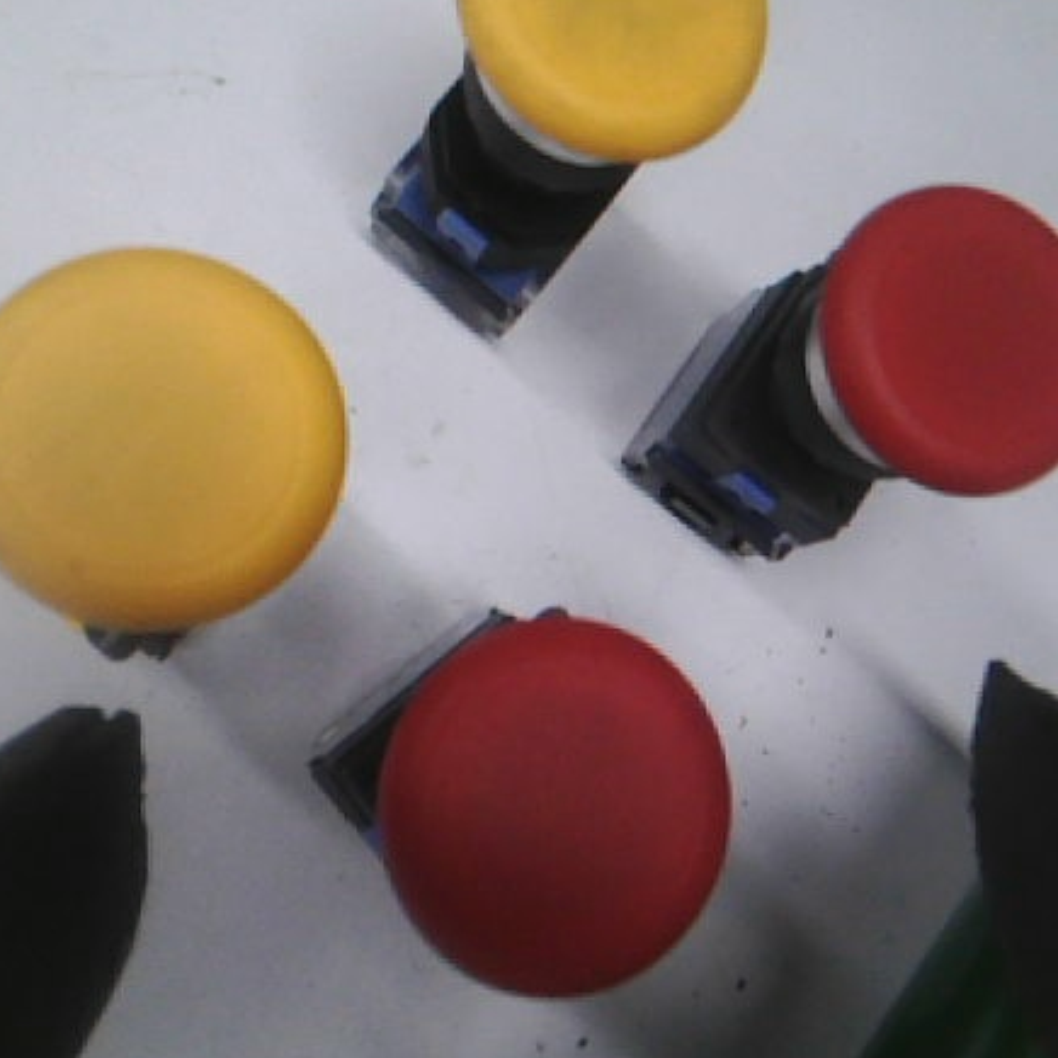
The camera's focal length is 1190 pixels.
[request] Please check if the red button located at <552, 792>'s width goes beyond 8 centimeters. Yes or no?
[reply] No.
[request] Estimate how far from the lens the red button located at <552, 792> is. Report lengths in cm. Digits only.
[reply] 12.5
